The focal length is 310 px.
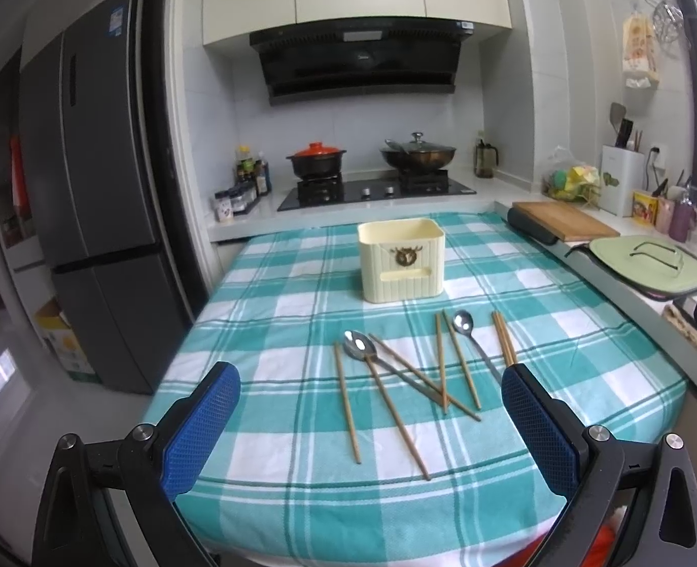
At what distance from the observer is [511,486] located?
9.66 inches

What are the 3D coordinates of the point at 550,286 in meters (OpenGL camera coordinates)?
(0.433, -0.008, -0.575)

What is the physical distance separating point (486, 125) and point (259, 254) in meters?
1.279

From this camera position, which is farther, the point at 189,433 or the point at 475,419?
the point at 475,419

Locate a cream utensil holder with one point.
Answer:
[402,260]

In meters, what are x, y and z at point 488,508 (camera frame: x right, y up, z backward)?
(0.135, -0.227, -0.231)

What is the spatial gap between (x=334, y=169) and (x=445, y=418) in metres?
1.078

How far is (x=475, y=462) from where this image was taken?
0.283 meters

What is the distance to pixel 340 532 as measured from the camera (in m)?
0.235

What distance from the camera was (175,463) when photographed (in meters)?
0.065

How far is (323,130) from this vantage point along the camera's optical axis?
54.99 inches

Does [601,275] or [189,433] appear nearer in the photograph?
[189,433]

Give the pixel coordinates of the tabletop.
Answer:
(279, 503)

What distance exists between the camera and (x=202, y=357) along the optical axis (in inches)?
19.74

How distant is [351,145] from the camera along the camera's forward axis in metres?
1.441

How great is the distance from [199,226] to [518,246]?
99.9 centimetres

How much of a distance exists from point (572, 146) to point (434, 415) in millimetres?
1222

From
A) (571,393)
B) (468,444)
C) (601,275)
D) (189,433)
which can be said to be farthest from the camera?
(601,275)

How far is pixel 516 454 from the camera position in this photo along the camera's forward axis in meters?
0.278
